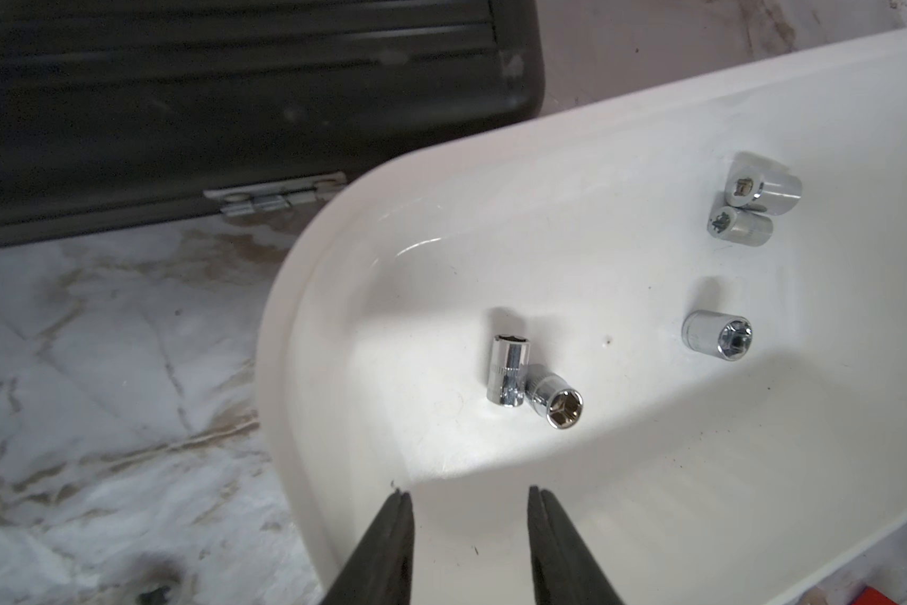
Operator: to line up with the small chrome socket at pixel (717, 333), should the gripper go left or right?
Robot: right
Operator: Looking at the image, is the short socket at pixel (508, 353) to the left or to the right of the gripper's fingertips?
Robot: right
